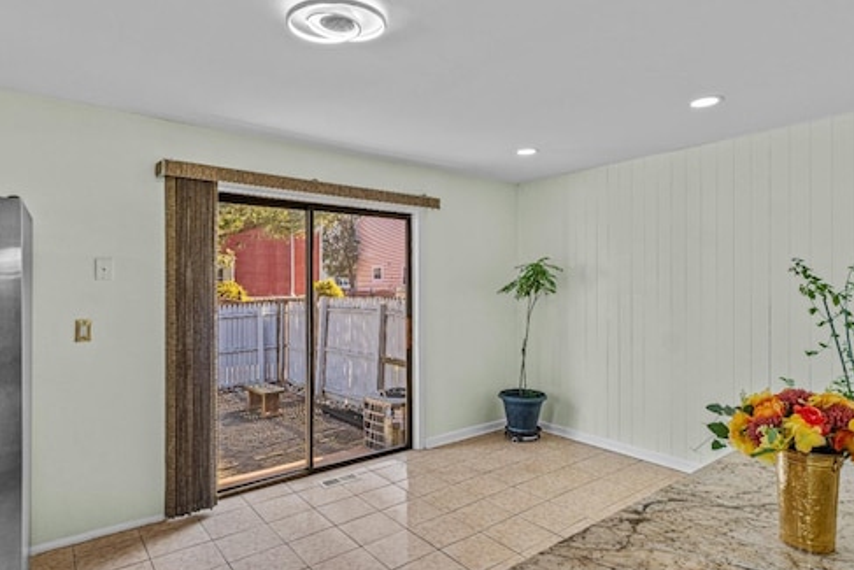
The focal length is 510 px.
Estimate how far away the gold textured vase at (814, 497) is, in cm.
117.4
